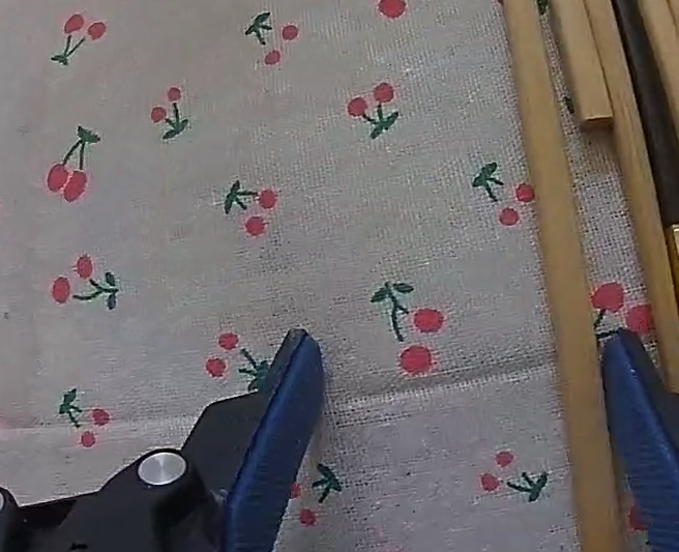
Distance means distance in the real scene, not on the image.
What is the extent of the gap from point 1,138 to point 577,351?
14.7 centimetres

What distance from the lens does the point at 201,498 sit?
0.270 ft

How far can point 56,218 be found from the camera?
143 mm

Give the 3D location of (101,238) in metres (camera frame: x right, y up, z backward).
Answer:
(-0.055, 0.007, -0.140)

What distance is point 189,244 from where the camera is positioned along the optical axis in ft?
0.447

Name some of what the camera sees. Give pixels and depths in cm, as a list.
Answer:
- cherry-print tablecloth (51,31): 15.2 cm

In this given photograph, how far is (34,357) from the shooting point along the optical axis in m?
0.138

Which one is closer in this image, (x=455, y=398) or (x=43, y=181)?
(x=455, y=398)

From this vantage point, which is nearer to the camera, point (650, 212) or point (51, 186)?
point (650, 212)

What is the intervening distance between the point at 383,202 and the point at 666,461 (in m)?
0.076

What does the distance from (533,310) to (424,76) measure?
0.182 feet

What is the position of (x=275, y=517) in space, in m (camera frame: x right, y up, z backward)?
(-0.011, -0.037, -0.093)

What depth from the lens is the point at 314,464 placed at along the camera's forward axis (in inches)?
4.95

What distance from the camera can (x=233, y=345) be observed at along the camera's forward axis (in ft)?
0.432

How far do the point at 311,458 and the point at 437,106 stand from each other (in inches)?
3.08

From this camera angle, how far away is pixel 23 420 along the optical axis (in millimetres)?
137

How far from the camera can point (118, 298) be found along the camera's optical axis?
0.137m
